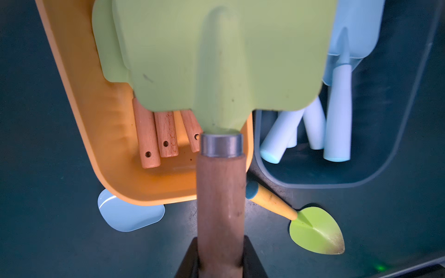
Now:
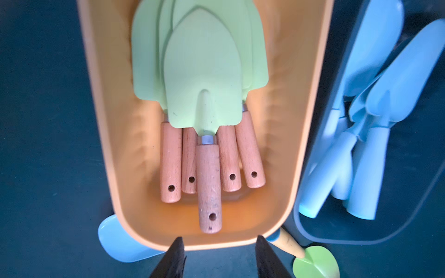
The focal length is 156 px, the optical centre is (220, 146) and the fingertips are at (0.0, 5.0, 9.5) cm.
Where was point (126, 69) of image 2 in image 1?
[94, 57]
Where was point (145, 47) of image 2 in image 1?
[105, 35]
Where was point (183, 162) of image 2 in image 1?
[157, 131]
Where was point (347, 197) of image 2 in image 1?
[322, 144]
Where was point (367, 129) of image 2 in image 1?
[331, 71]
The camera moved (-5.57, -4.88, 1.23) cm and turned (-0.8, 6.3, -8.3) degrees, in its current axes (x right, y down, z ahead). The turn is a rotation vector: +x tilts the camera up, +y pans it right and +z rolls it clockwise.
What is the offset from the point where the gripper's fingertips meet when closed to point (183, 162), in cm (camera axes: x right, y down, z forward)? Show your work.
Match in image 1: (157, 131)
Lens distortion: small
Without the rotation = (157, 131) rotated by (0.8, -6.3, 8.3) degrees = (139, 117)
Disparity in y = 117 - 162 = -45 px
Pixels from centre = 117 - 146 = -29 px
Depth = (focal length * move down - pixels from centre * move ahead) / disparity = (156 * (-4.88) - (-29) * 1.23) / (-45) = (-761.28 - (-35.67)) / (-45) = -725.61 / (-45) = 16.1 cm
Right of the camera = (x - centre x) * depth / focal length = (183 - 220) * 16.1 / 156 = -3.8 cm
Down from the camera = (y - centre y) * depth / focal length = (162 - 146) * 16.1 / 156 = 1.7 cm
Offset = (right, down, depth) - fingertips = (-3.8, 1.7, 16.1) - (0.0, 5.0, 9.5) = (-3.8, -3.3, 6.6) cm
Is that point where the fingertips would close? no
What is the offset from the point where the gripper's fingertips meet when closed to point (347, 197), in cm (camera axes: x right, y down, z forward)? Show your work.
Match in image 1: (322, 144)
Lens distortion: small
Without the rotation = (322, 144) rotated by (0.8, -6.3, 8.3) degrees = (299, 155)
Disparity in x = 299 - 347 = -48 px
Pixels from centre = 299 - 220 = 79 px
Depth = (focal length * move right - pixels from centre * move ahead) / disparity = (156 * (-5.57) - 79 * 1.23) / (-48) = (-868.92 - 97.17) / (-48) = -966.09 / (-48) = 20.1 cm
Right of the camera: about 16.5 cm
Down from the camera: about 6.1 cm
Offset = (right, down, depth) - fingertips = (16.5, 6.1, 20.1) - (0.0, 5.0, 9.5) = (16.5, 1.1, 10.6) cm
Is that point where the fingertips would close? no
